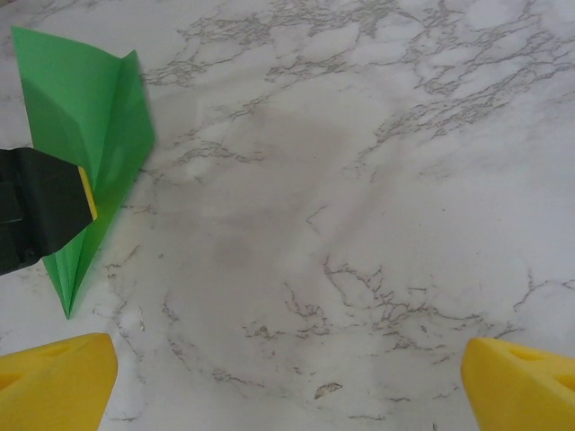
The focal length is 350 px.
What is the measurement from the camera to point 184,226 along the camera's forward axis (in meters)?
0.225

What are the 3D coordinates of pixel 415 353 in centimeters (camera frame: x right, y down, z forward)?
(5.9, 6.2, 16.2)

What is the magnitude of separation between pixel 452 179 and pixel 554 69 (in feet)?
0.250

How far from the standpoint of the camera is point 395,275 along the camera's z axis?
6.88 inches

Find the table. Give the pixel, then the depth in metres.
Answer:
(359,180), 0.195 metres

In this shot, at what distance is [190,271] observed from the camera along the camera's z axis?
0.214 metres

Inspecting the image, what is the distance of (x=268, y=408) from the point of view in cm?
17.6

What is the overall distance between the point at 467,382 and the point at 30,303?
0.279 metres

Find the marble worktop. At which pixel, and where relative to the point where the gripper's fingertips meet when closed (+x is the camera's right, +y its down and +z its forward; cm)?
[359,224], offset (3.8, -3.3, 9.5)

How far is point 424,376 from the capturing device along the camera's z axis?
0.158 m

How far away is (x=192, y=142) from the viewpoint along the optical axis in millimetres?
243

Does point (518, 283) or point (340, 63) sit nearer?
point (518, 283)

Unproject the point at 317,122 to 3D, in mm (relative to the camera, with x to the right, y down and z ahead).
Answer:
(18, -58, 215)

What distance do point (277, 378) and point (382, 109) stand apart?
0.158 m

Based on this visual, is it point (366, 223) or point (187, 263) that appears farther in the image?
point (187, 263)

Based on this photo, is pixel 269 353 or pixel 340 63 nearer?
pixel 269 353

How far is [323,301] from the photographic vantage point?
183 mm

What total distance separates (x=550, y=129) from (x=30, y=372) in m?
0.219

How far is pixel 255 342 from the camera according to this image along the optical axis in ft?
0.616
